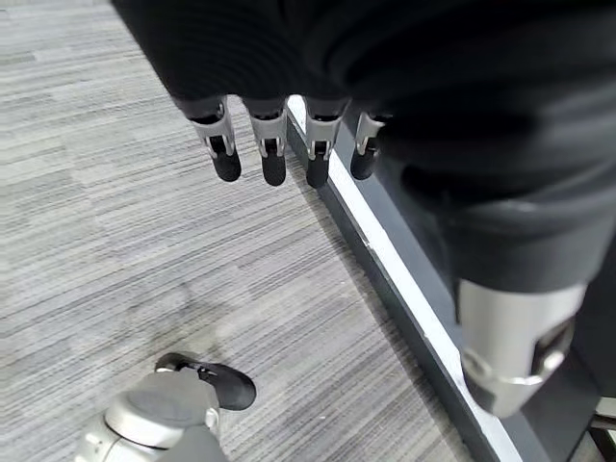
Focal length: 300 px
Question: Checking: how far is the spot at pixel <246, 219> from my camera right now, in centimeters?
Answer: 66.7 cm, roughly.

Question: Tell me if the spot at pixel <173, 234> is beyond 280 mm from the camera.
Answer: yes

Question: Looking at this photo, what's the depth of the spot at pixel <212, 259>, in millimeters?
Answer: Around 616 mm.

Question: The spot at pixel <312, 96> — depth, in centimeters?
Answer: The depth is 9.1 cm.

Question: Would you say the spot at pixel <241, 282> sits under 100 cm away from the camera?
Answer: yes

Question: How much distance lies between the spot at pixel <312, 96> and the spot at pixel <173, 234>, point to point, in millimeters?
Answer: approx 587 mm

